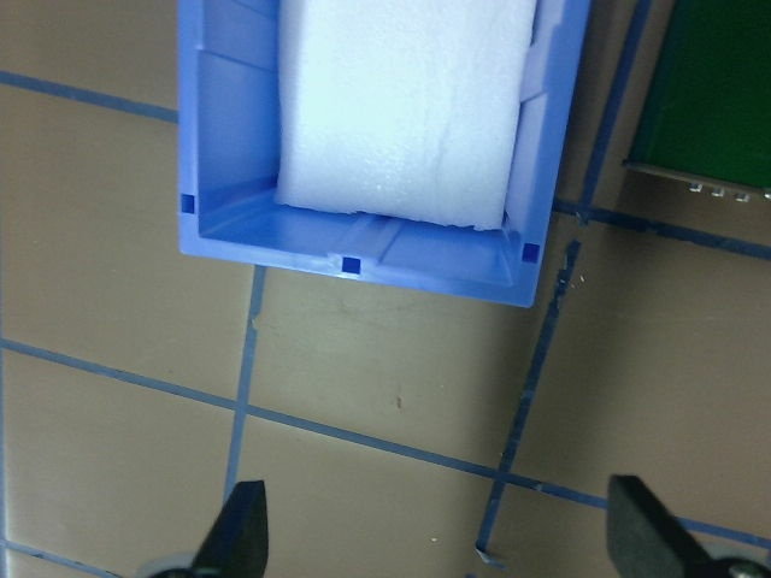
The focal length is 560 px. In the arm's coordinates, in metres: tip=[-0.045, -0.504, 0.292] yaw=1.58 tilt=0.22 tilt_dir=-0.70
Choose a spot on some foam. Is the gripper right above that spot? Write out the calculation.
Foam: at (400, 89)
Going straight down, the gripper lands at: (458, 262)
Offset right in the picture ≈ -0.043 m
Offset up in the picture ≈ 0.129 m
Picture right, in the arm's axes = (cos(yaw), sin(yaw)) = (cos(1.58), sin(1.58)) = (-0.009, 1.000)
Picture up, in the arm's axes = (-sin(yaw), cos(yaw)) = (-1.000, -0.009)
Move = offset right * picture right + offset up * picture up = -0.043 * (-0.009, 1.000) + 0.129 * (-1.000, -0.009) = (-0.129, -0.044) m
New position = tip + move = (-0.045, -0.504) + (-0.129, -0.044) = (-0.174, -0.548) m
Distance to move = sqrt((-0.129)^2 + (-0.044)^2) = 0.136 m
Lined up (within 0.02 m)? 0.136 >= 0.02, so no
